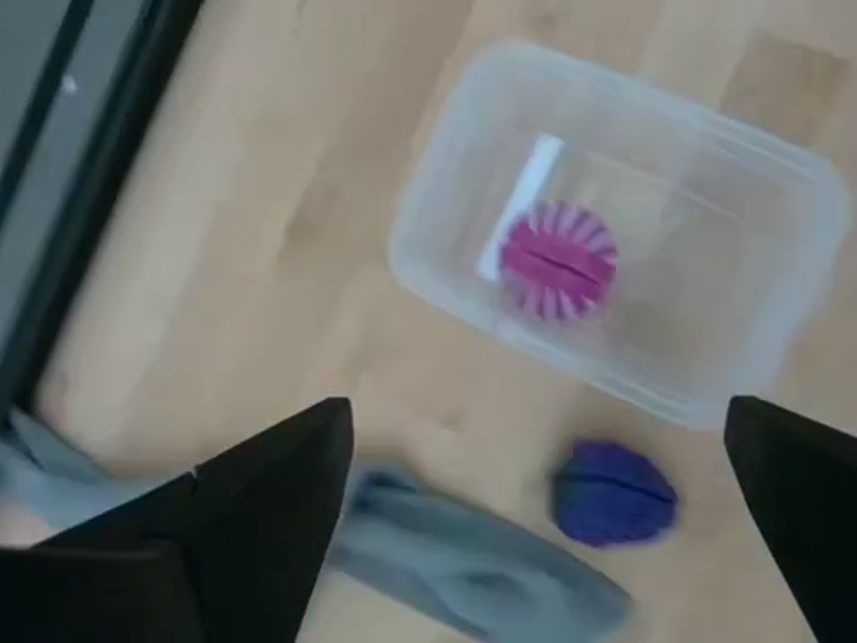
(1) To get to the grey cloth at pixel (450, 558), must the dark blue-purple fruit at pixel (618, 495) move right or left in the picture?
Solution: left
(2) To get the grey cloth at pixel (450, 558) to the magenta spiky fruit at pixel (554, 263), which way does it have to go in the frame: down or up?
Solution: up
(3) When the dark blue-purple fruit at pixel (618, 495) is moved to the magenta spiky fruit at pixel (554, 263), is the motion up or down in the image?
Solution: up
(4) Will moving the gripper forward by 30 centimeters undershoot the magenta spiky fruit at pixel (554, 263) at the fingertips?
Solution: no
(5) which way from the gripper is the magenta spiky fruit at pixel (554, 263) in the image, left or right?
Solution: right
